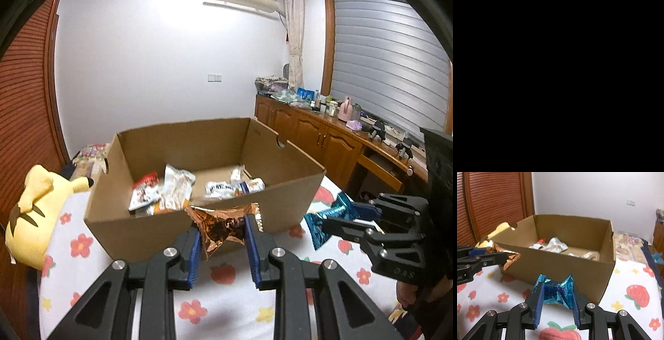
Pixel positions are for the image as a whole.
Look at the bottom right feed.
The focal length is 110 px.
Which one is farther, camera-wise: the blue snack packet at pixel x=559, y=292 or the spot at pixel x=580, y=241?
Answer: The spot at pixel x=580, y=241
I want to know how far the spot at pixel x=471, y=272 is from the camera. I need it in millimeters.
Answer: 89 millimeters
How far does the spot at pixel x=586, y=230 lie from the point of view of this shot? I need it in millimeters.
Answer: 368 millimeters
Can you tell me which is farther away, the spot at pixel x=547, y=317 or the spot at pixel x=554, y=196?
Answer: The spot at pixel x=554, y=196
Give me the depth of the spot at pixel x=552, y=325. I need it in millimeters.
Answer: 182 millimeters
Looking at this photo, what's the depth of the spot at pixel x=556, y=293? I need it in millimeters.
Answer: 119 millimeters
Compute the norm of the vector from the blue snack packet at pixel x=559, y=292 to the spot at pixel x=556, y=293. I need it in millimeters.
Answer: 5 millimeters
